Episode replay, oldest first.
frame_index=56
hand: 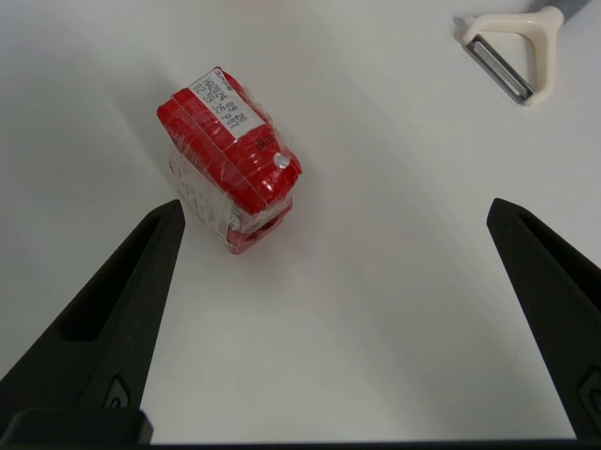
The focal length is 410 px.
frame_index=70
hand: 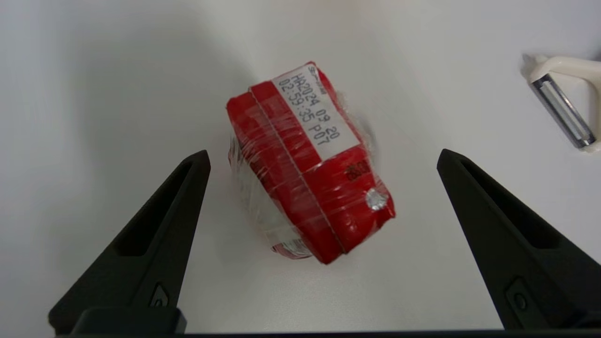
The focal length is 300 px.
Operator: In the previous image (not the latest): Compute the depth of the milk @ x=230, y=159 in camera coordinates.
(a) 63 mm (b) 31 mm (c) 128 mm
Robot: c
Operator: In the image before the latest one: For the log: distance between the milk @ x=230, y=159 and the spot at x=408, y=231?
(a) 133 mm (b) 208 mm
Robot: a
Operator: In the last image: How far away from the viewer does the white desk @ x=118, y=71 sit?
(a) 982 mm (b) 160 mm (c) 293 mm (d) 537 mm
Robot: b
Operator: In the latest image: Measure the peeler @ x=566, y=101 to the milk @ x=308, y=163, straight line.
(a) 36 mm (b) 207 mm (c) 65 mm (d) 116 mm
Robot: b
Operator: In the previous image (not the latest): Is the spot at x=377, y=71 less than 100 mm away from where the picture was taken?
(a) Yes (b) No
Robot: b
